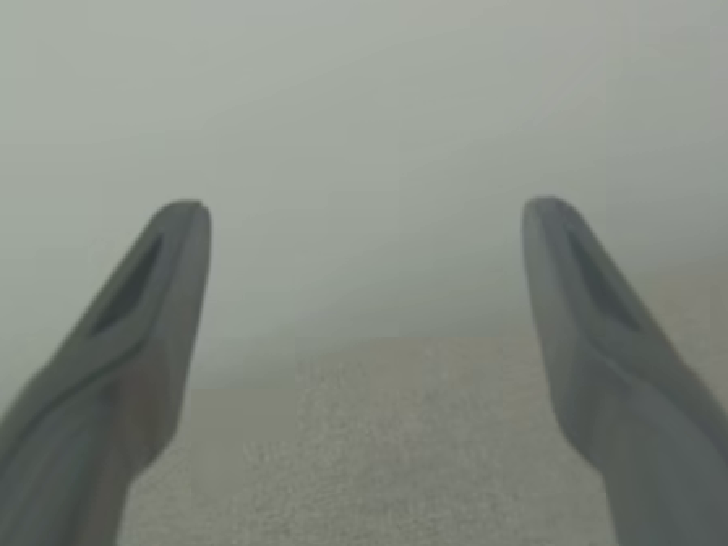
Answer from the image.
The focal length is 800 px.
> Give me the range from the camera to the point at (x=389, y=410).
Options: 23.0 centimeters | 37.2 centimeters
37.2 centimeters
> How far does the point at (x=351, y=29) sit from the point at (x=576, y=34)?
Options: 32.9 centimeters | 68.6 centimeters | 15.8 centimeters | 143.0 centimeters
15.8 centimeters
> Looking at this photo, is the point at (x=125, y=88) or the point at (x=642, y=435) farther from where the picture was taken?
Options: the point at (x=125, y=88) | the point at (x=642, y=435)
the point at (x=125, y=88)
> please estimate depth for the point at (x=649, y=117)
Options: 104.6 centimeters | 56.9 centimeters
56.9 centimeters
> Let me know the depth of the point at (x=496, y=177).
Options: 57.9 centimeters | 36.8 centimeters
57.9 centimeters
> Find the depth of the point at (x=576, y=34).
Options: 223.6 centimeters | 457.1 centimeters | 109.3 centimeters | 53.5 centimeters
53.5 centimeters
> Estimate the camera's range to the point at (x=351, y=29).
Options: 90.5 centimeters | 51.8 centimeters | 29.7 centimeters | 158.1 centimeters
51.8 centimeters
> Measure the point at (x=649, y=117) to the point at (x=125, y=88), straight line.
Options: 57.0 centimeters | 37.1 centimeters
37.1 centimeters
